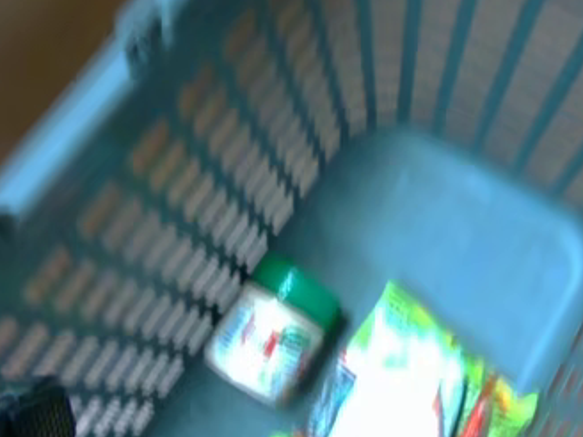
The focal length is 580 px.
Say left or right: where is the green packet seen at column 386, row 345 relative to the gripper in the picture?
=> right
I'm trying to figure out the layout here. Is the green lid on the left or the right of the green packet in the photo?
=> left
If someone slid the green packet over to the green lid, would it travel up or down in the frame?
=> up
